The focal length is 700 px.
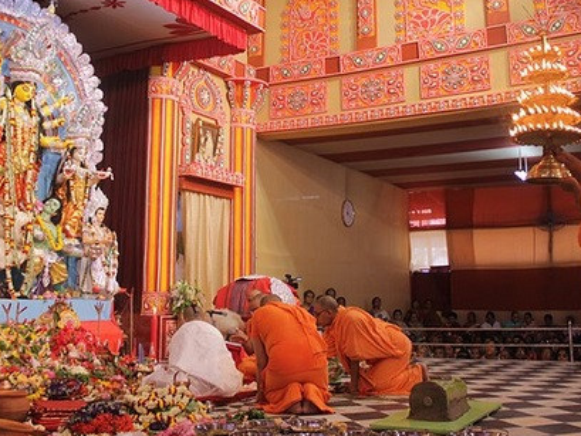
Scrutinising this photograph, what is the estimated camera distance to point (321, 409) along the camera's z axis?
5.30 meters

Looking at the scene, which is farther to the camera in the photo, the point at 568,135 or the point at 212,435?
the point at 568,135

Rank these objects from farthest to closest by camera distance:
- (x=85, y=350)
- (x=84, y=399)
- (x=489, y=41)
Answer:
(x=489, y=41)
(x=85, y=350)
(x=84, y=399)

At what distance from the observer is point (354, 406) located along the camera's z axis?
5735 millimetres

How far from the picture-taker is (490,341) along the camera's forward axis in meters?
11.5

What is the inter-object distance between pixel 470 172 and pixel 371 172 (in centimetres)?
198

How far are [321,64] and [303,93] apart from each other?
0.52 m

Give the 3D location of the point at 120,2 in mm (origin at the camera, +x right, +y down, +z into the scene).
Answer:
(-1847, -2339, 7562)

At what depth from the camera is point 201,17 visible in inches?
311

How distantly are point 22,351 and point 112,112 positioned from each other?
410cm

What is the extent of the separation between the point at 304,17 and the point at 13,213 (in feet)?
20.6

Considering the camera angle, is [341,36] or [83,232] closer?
[83,232]

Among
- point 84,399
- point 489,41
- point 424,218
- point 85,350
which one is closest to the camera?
point 84,399

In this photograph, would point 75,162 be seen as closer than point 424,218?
Yes

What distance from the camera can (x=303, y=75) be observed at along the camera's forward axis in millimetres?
10844

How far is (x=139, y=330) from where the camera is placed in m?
8.44

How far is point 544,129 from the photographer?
4.45 metres

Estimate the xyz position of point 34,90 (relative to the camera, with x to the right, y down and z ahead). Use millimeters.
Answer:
(-2505, -1252, 6832)

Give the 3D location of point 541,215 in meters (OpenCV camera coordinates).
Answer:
(5.07, -0.06, 14.04)

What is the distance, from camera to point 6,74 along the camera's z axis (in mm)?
6743

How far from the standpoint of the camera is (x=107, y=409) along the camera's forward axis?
3.64m

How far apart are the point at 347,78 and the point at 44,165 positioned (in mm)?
5009

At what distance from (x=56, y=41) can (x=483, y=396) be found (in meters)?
5.45
